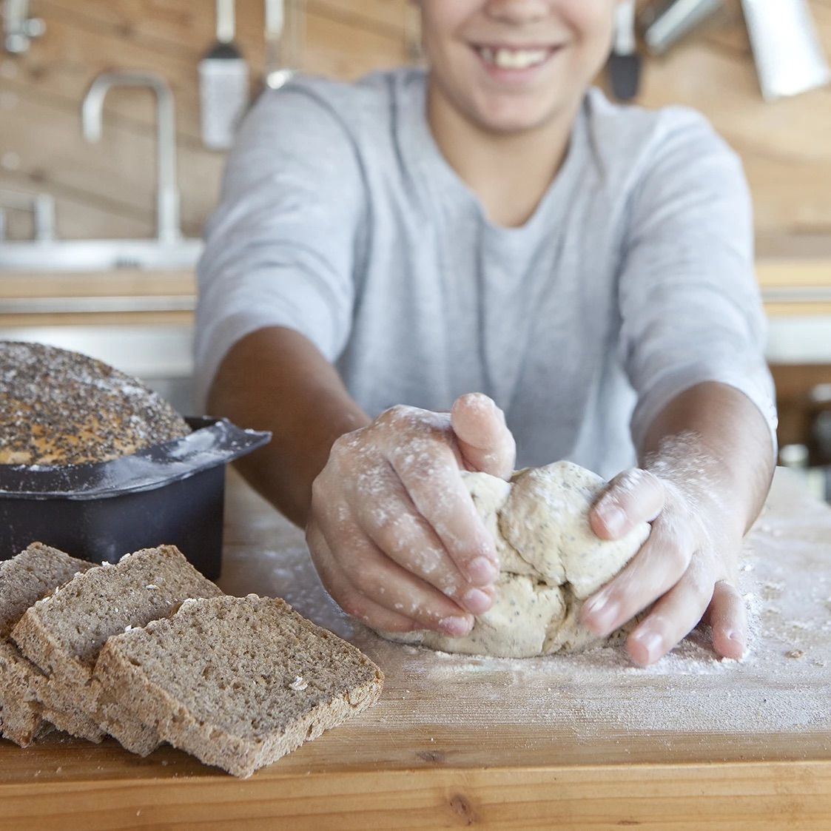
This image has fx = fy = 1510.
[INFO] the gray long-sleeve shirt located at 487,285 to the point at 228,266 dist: 224 mm
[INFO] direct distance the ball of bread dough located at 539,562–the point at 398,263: 510 mm
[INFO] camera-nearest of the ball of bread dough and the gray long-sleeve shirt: the ball of bread dough
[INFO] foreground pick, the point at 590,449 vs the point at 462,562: the point at 462,562
